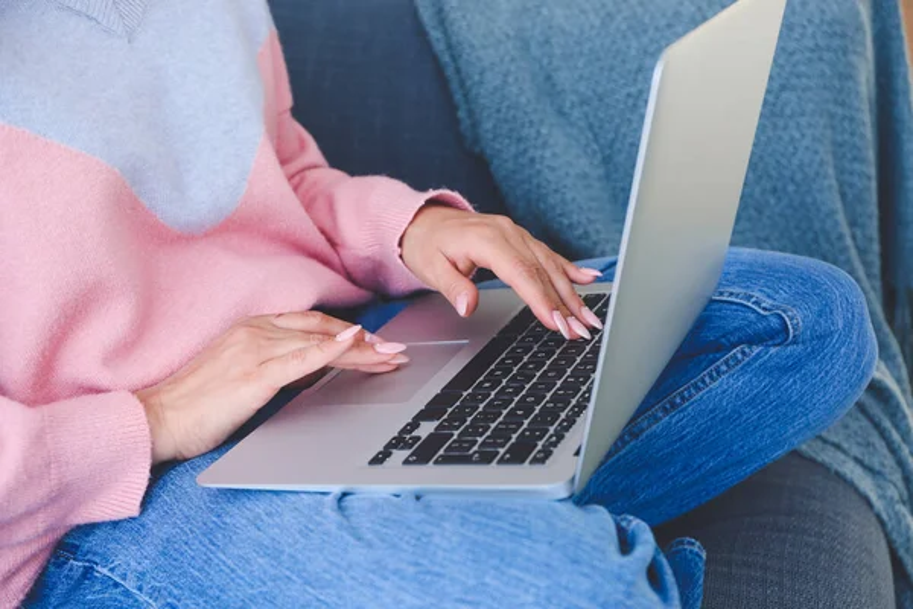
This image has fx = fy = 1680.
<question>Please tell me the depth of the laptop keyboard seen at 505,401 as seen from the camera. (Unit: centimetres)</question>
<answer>Roughly 108.7 centimetres.</answer>
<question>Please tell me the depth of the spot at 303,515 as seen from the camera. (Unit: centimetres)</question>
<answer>Roughly 100.8 centimetres.</answer>
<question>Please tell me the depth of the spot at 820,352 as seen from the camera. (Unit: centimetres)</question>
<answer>Roughly 116.8 centimetres.</answer>
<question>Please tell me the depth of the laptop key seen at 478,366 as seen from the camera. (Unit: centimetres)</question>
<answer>Roughly 115.8 centimetres.</answer>
